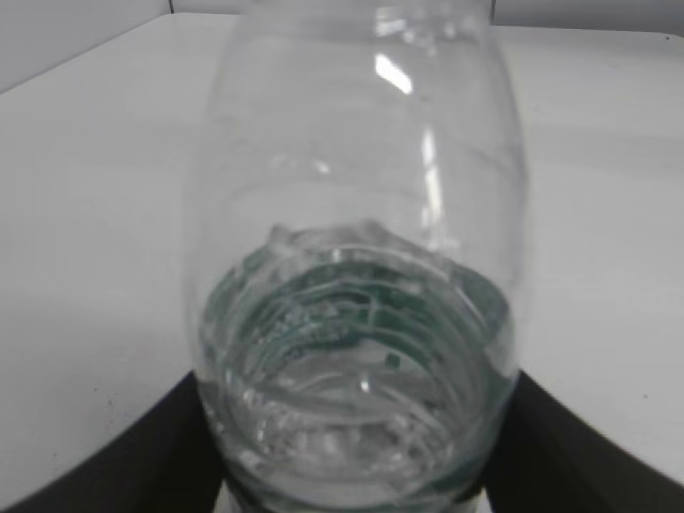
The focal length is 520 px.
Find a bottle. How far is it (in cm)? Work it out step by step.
Pixel: (357, 237)
Endpoints: (186, 256), (525, 256)
Size in pixels = 525 - 186 = 339 px
True size ≈ 17.1 cm
Distance from the camera = focal length * true size / size in pixels = 520 * 17.1 / 339 = 26.2 cm
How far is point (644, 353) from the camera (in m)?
0.208
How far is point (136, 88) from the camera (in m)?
0.471
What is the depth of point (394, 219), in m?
0.285
